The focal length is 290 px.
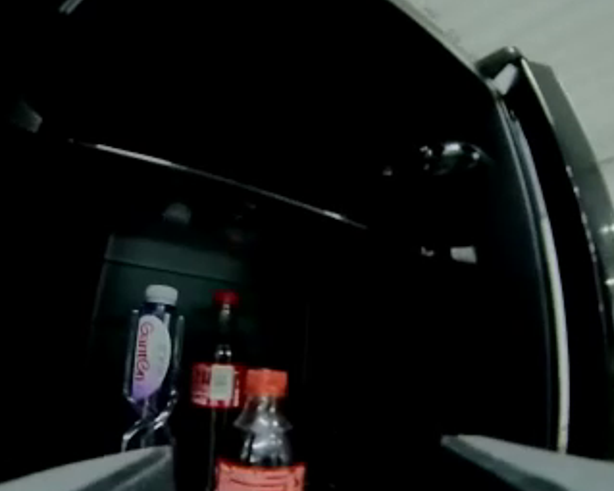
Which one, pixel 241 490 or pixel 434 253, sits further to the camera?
pixel 434 253

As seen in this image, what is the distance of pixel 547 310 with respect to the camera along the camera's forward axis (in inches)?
6.64

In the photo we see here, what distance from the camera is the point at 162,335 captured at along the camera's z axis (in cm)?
25.8

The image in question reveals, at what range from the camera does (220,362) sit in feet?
0.94

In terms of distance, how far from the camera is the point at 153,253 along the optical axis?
1.086 feet

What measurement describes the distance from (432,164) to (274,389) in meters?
0.25

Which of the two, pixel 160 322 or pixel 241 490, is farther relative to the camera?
pixel 160 322

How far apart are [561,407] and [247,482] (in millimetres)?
226

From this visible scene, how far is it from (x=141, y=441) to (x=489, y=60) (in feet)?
1.68

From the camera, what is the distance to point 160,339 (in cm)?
25.6

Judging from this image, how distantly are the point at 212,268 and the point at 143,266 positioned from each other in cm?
8.9

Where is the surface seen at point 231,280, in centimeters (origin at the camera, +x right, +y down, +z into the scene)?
(-10.2, 4.5, 38.3)

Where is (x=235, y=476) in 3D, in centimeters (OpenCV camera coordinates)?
(-5.0, 15.8, 15.6)

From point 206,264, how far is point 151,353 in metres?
0.15

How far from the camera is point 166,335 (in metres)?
0.26

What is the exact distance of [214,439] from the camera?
24.9cm

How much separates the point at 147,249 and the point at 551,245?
0.41 metres

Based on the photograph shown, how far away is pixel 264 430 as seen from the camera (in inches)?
7.28

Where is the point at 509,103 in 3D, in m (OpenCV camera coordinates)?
(0.198, -0.149, 0.251)

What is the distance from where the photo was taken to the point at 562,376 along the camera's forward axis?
15.1 cm
